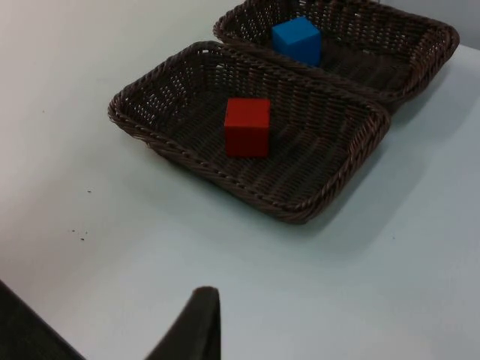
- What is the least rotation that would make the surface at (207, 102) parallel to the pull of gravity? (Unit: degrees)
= 90
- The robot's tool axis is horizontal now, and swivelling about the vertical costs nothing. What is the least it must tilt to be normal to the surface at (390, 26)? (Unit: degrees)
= 17
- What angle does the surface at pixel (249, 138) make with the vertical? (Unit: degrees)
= 1
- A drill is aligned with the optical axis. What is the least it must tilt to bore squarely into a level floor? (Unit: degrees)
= 43
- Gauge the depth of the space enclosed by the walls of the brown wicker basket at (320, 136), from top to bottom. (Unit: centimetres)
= 5.2
